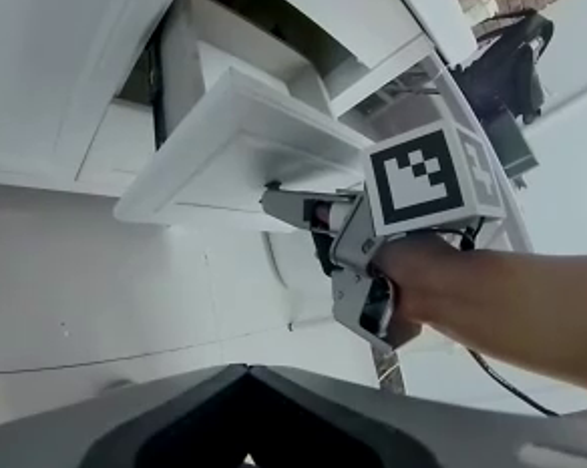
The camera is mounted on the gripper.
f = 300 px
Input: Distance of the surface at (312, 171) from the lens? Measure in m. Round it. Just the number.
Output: 0.32
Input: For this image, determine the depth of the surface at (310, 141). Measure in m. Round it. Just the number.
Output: 0.26
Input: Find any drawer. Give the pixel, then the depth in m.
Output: (236, 139), 0.23 m
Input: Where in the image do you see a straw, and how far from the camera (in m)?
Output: Can't see any straw
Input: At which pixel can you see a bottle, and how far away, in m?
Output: No bottle visible
